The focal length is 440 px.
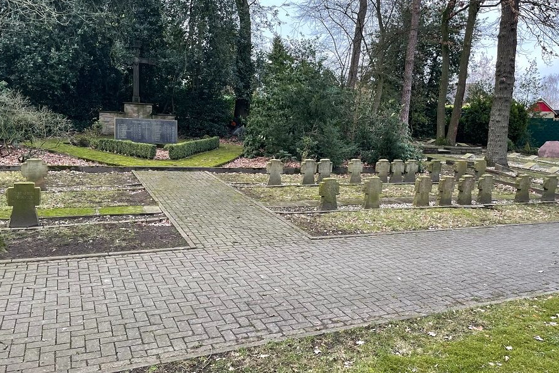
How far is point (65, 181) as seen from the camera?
12.6 metres

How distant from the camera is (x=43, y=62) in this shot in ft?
72.6

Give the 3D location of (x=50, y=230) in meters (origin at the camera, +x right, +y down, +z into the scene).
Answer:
(-3.88, 0.74, 7.58)

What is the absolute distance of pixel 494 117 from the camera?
18155 millimetres

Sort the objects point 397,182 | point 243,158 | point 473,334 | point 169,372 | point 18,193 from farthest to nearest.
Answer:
point 243,158 → point 397,182 → point 18,193 → point 473,334 → point 169,372

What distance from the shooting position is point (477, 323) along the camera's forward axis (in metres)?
4.80

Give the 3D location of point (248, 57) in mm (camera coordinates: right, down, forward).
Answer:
(-1944, -8265, 28166)

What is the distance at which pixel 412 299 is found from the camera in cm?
546

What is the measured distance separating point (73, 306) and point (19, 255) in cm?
212

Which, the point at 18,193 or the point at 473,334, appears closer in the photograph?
the point at 473,334

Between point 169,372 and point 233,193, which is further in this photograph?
point 233,193

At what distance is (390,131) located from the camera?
58.0 ft

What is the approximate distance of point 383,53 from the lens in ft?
89.3

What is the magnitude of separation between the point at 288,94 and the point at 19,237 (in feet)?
39.0

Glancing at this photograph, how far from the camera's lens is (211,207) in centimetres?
998

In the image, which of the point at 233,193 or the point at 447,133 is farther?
the point at 447,133

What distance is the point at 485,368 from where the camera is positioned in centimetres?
386

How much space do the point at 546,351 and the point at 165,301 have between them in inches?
157

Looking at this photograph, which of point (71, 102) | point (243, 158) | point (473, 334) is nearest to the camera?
point (473, 334)

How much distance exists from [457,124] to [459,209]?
1766 centimetres

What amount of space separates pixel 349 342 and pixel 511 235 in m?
6.32

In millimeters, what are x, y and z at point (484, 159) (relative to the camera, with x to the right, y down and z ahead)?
(7996, -1031, 16899)

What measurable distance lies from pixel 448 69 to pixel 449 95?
9150 millimetres
